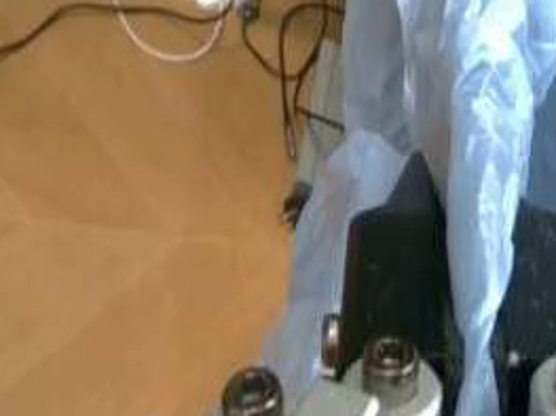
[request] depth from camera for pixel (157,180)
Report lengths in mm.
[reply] ~1043 mm
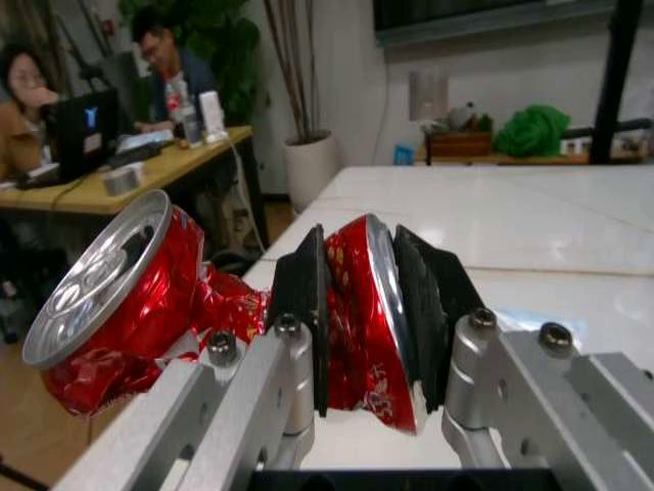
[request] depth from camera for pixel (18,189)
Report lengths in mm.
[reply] ~1397 mm
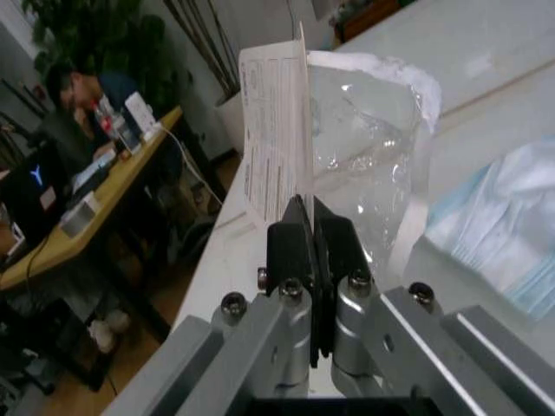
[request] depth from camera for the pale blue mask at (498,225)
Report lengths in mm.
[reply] ~198 mm
